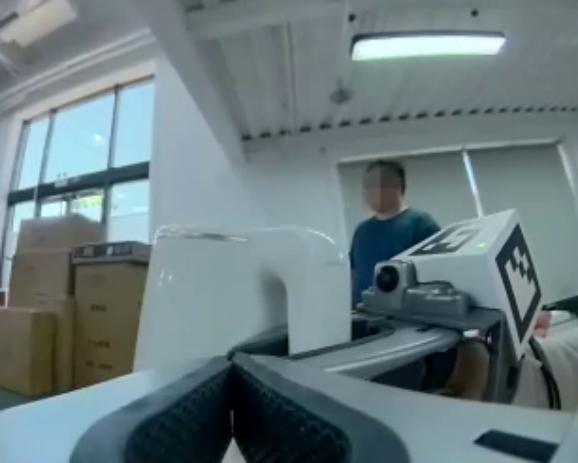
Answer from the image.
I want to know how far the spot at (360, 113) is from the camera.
Approx. 3.40 m.
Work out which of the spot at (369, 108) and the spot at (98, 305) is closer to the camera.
The spot at (98, 305).
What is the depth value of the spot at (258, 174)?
Approx. 3.64 m.
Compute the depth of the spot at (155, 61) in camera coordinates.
Approx. 3.89 m.
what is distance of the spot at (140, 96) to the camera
Approx. 4.01 m.
